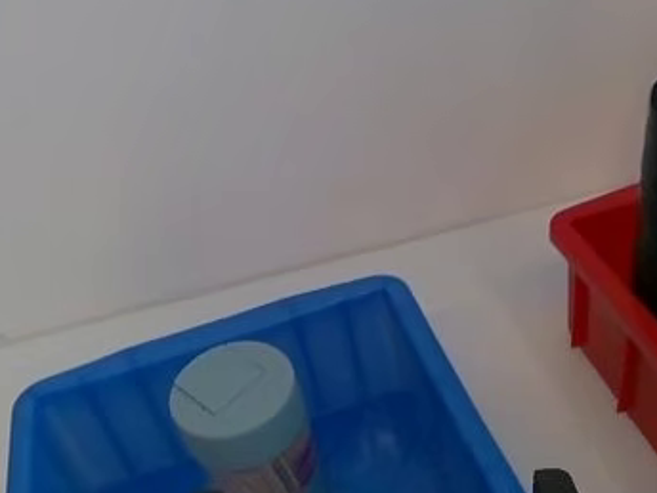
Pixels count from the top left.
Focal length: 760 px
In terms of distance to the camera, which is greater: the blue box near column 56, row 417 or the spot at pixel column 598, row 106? spot at pixel column 598, row 106
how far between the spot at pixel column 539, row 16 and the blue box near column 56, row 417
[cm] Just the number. 31.4
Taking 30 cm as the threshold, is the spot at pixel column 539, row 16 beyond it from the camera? yes
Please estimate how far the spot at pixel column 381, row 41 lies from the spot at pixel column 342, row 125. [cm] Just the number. 5.0
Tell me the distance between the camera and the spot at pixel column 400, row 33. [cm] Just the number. 39.4
